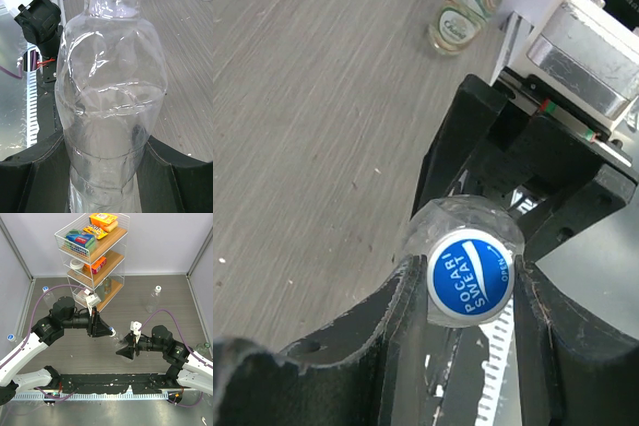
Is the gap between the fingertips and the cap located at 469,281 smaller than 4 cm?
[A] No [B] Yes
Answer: B
